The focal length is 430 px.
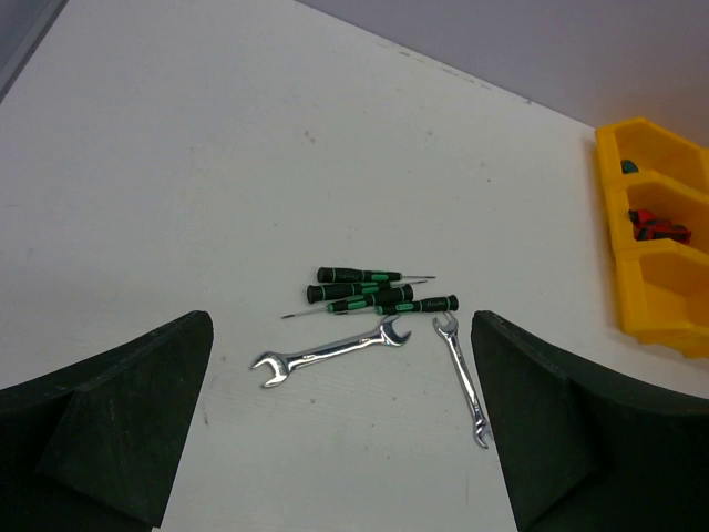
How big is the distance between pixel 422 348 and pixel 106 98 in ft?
1.416

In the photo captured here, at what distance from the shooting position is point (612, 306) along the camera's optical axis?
0.603 m

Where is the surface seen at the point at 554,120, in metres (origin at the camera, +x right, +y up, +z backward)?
(0.334, 0.257, -0.728)

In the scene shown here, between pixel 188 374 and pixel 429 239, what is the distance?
432mm

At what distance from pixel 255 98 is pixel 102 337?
324 mm

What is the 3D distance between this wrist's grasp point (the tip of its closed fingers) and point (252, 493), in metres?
0.284

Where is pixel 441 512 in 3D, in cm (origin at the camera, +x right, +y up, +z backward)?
(8.0, -23.0, -41.0)

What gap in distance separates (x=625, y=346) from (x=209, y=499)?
543mm

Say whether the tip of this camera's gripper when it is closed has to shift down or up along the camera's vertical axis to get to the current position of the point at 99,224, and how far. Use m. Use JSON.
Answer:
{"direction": "up", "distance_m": 0.061}

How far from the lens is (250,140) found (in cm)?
49.9

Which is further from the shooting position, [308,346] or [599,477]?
[308,346]

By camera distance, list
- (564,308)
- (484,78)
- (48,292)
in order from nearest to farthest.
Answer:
1. (48,292)
2. (564,308)
3. (484,78)

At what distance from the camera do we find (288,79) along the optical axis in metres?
0.555

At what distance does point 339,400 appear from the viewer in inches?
16.46

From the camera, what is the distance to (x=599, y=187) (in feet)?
2.297

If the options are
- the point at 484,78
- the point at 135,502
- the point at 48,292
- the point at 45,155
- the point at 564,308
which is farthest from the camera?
the point at 484,78

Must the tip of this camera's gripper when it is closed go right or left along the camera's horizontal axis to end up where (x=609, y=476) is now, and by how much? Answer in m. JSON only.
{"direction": "right", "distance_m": 0.046}

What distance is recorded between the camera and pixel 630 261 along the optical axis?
592mm

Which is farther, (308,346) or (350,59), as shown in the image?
(350,59)

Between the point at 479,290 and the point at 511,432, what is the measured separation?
17.01 inches

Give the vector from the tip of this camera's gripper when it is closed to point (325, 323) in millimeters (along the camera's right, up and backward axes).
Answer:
(-27, -36, -294)

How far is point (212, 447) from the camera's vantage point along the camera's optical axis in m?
0.365

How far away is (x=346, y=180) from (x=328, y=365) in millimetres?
226

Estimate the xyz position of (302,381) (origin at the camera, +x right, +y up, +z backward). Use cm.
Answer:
(-5.2, -10.4, -41.2)

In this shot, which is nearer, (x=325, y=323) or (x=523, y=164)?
(x=325, y=323)

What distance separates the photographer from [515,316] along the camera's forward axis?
0.534m

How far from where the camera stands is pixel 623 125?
696 millimetres
